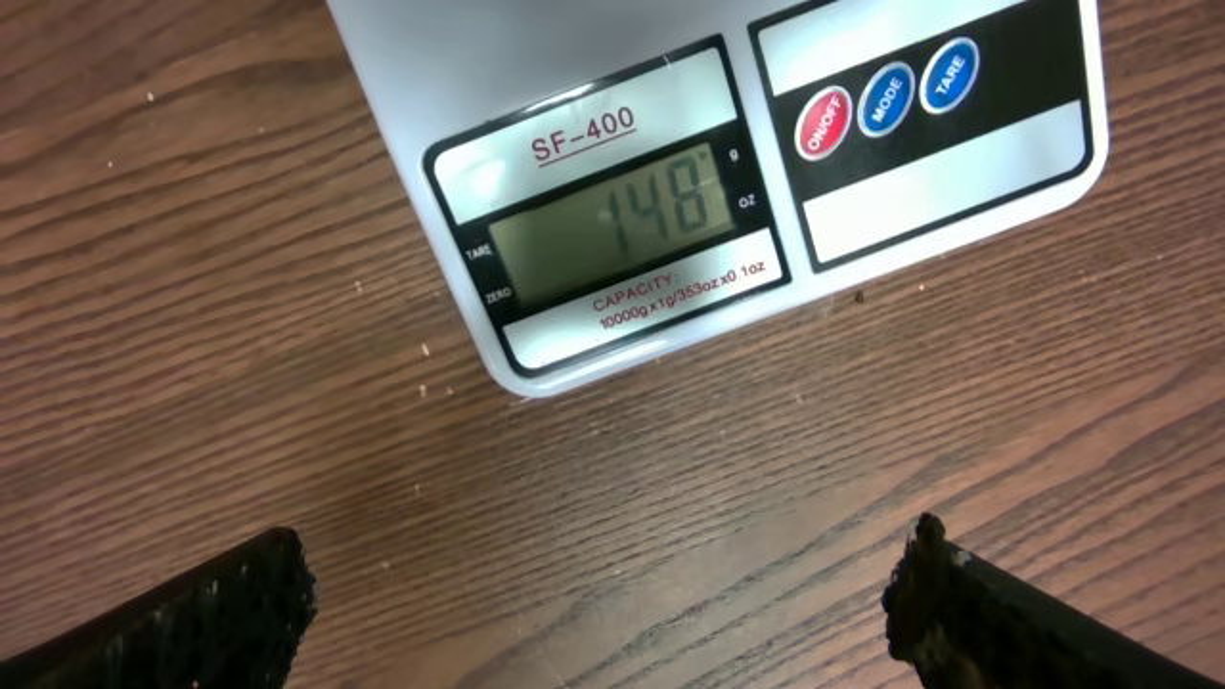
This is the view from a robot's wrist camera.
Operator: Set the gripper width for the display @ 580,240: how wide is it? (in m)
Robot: The display @ 580,240: about 0.021 m.
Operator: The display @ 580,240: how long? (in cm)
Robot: I'd guess 5.1 cm.
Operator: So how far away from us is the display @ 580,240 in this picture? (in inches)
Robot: Its depth is about 5.5 in.
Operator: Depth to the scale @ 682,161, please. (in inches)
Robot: Around 5.3 in.
